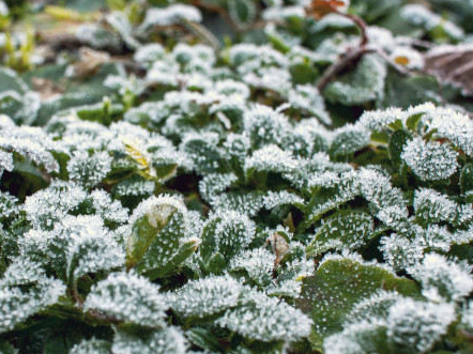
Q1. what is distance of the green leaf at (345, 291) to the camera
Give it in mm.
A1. 144

